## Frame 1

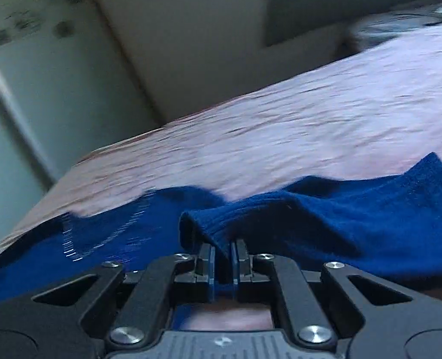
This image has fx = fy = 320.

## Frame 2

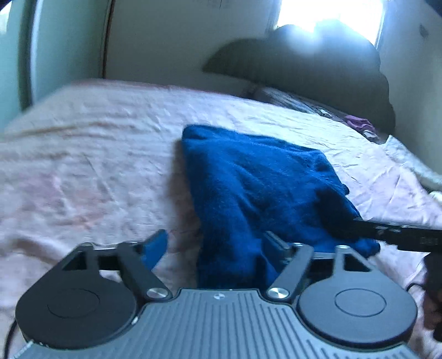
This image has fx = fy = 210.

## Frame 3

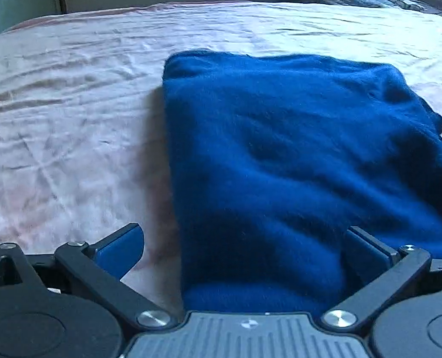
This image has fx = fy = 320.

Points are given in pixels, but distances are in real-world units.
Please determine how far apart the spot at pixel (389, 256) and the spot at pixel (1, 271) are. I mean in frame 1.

57.8 cm.

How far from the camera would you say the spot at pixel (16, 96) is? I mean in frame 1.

103.1 cm.

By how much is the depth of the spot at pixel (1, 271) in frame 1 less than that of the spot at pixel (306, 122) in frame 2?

18.3 cm.

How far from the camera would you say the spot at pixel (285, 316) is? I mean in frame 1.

6.6 cm.

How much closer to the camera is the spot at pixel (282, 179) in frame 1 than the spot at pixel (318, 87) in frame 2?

100.6 cm.

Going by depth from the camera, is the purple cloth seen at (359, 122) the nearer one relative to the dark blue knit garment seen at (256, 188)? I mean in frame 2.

No.

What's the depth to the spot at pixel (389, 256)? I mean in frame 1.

18.4 cm.

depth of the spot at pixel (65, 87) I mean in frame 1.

125.8 cm.

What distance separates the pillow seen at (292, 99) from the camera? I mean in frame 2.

102.9 cm.

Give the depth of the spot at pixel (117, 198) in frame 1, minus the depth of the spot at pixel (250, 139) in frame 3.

38.2 cm.

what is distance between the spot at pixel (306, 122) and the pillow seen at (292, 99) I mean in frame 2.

48.2 cm.

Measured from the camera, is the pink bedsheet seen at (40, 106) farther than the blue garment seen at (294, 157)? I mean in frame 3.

Yes.

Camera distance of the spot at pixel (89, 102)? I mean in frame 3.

29.1 cm.

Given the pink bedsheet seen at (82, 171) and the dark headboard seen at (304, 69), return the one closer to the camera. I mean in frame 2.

The pink bedsheet.

